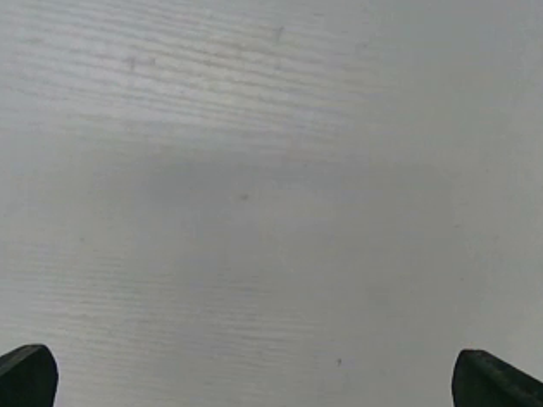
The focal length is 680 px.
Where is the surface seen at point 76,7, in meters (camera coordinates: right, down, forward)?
(-0.082, -0.082, 0.295)

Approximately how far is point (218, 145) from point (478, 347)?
0.528 feet

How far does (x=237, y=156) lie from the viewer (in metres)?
0.308

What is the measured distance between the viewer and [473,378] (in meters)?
0.131

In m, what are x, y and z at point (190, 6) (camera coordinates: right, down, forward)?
(-0.035, -0.084, 0.300)

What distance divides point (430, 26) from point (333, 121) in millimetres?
60

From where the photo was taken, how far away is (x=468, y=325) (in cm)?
32.7

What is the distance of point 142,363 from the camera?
0.313 metres

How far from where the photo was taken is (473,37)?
0.313 meters

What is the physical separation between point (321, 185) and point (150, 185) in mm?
77

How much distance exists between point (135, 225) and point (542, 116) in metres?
0.195

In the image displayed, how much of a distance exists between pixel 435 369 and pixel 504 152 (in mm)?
110

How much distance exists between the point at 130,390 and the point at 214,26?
0.558ft

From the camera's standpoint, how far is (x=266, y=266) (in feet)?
1.030

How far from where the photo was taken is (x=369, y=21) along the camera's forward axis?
0.308m

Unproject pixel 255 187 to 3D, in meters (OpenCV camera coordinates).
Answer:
(-0.007, -0.007, 0.310)

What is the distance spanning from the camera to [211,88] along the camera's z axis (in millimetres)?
304

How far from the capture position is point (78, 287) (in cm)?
30.6
